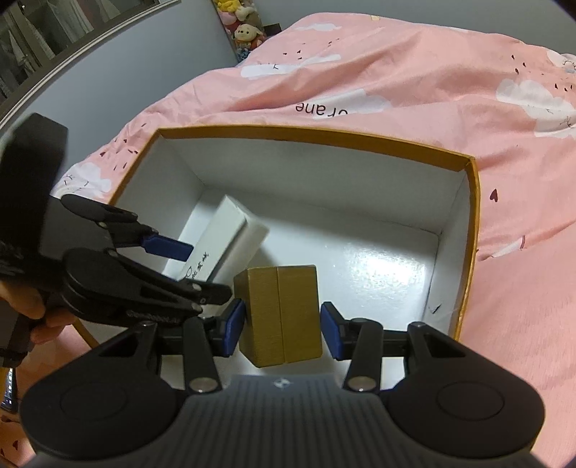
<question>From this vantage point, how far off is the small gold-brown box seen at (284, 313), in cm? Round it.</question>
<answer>14 cm</answer>
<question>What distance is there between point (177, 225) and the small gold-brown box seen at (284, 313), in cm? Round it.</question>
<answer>23 cm</answer>
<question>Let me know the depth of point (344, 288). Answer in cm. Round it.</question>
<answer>24 cm</answer>
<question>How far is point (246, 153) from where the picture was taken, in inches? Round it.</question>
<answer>9 in</answer>
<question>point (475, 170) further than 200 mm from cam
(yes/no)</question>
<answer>no</answer>
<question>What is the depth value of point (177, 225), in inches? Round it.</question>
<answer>12 in</answer>
